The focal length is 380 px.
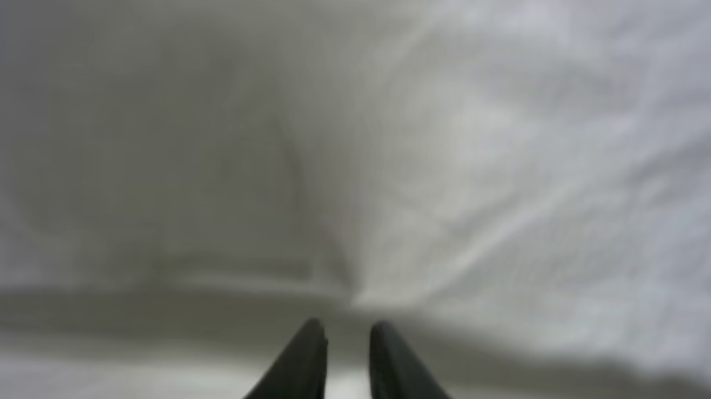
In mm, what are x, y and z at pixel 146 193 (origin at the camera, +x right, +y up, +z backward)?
(-63, 2, -113)

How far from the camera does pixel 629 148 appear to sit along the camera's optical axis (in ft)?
0.350

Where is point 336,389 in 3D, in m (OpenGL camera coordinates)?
(-0.006, -0.059, -0.118)

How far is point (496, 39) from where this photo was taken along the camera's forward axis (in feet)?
0.343

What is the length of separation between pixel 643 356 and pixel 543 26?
0.330 feet

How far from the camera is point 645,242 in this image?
0.110 m

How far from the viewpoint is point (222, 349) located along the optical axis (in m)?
0.118

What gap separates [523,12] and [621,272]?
3.11 inches

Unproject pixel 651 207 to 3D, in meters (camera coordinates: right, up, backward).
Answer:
(0.084, -0.002, -0.109)

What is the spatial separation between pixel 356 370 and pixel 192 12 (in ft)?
0.380

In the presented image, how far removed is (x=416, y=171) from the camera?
4.30 inches

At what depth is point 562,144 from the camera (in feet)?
0.352

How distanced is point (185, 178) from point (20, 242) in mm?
58

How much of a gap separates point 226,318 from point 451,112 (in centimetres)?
9.1

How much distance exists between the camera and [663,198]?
0.108 meters

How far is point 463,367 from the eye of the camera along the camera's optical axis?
116 mm

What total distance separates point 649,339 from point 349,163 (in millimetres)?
103

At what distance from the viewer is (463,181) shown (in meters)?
0.109
